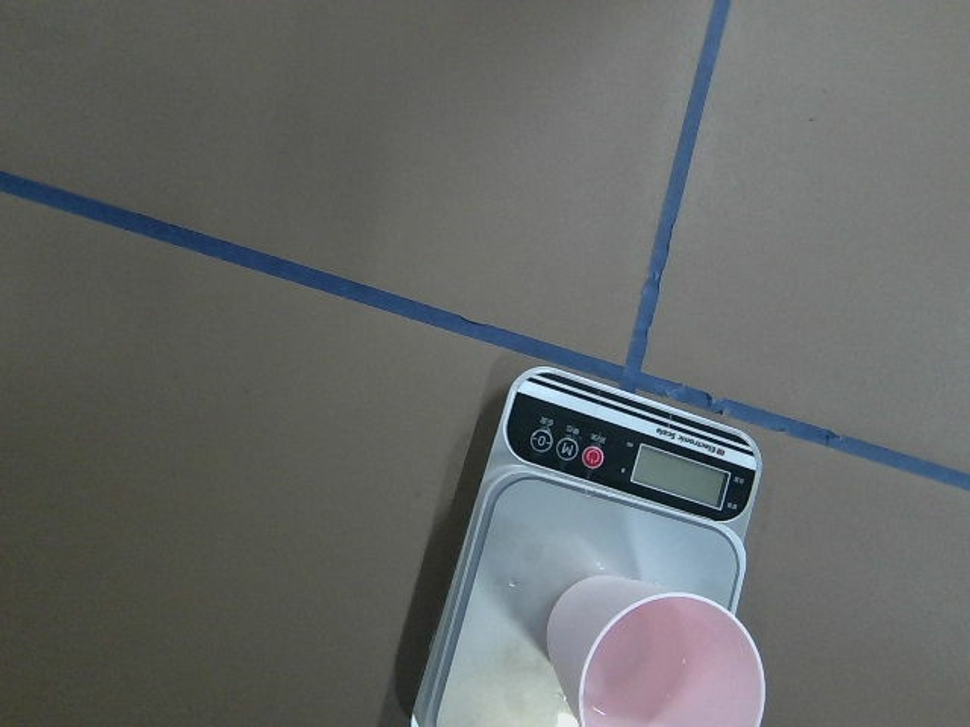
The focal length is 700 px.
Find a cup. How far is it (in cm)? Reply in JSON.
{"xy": [641, 655], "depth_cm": 35.3}
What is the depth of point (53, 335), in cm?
35.3
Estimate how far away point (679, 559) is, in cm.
36.7
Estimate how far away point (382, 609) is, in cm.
37.0
